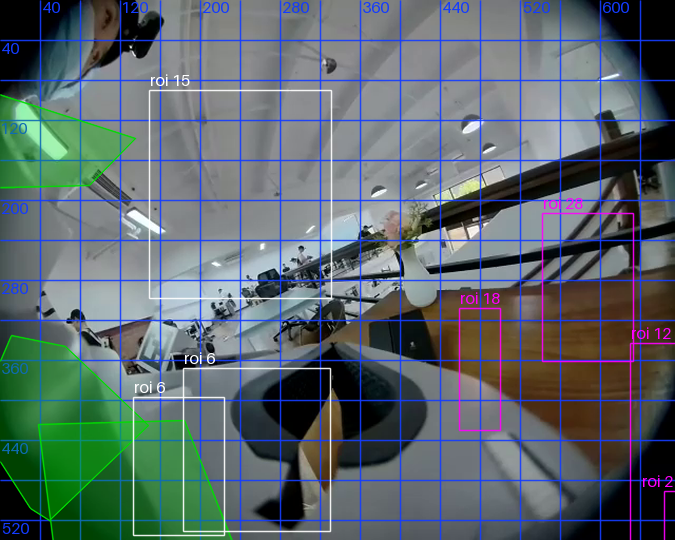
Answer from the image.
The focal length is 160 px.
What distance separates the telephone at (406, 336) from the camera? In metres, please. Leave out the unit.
0.3
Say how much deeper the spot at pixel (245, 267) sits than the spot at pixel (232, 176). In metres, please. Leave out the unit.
2.5
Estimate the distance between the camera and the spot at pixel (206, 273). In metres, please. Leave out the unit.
5.4
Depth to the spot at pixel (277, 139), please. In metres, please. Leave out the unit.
3.0
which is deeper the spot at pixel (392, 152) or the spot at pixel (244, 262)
spot at pixel (244, 262)
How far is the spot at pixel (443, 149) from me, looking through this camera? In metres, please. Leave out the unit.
4.4
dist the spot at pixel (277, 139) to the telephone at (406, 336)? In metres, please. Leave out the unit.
4.4
